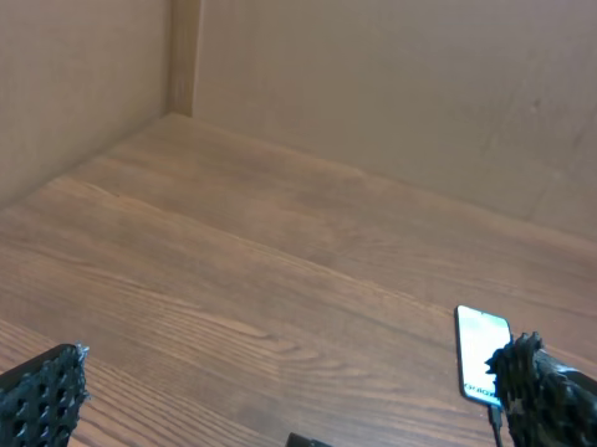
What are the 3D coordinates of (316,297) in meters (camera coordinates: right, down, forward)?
(0.025, 0.106, 0.581)

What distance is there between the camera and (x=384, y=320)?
0.570m

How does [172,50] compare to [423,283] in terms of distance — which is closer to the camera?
[423,283]

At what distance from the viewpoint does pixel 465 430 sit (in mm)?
460

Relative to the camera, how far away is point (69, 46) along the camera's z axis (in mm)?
640

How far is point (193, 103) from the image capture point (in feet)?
3.206

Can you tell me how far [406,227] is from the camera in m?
0.774

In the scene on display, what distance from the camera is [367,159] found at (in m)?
0.927

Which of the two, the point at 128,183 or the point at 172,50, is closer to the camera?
the point at 128,183

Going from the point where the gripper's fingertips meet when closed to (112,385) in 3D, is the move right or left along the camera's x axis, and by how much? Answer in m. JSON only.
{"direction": "left", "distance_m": 0.192}

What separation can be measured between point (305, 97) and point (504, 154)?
0.432 m

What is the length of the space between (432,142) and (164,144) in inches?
22.49

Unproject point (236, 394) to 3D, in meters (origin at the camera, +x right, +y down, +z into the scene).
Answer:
(-0.068, 0.187, 0.438)

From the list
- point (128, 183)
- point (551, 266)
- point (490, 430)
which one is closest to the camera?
point (490, 430)

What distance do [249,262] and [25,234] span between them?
0.328 m

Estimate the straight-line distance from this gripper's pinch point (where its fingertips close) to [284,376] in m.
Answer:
0.401

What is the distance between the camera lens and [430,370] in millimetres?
518

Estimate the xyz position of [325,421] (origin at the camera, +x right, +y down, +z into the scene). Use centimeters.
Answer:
(2.8, 21.4, 43.5)

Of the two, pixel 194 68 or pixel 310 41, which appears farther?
pixel 194 68

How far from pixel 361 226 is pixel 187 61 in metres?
0.568

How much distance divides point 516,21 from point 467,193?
341mm

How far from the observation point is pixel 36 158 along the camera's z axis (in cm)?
64.6

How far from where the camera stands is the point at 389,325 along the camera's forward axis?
0.565m

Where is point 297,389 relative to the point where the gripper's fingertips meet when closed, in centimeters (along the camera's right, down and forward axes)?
(0.4, 15.5, 36.4)

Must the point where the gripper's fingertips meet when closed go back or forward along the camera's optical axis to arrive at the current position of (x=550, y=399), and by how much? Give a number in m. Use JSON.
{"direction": "back", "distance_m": 0.022}

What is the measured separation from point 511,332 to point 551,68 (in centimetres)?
48.5

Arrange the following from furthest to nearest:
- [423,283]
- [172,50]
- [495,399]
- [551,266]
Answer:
[172,50], [551,266], [423,283], [495,399]
